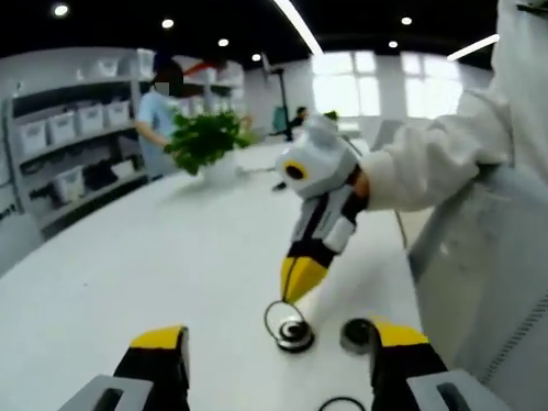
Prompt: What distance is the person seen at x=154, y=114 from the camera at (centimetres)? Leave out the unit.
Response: 149.2

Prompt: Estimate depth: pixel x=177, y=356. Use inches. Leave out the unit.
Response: 3.0

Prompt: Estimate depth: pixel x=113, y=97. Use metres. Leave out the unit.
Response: 2.088

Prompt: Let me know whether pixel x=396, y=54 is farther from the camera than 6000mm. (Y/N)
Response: N.

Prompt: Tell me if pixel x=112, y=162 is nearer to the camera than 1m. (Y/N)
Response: N.

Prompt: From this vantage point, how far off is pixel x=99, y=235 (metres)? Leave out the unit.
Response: 0.598

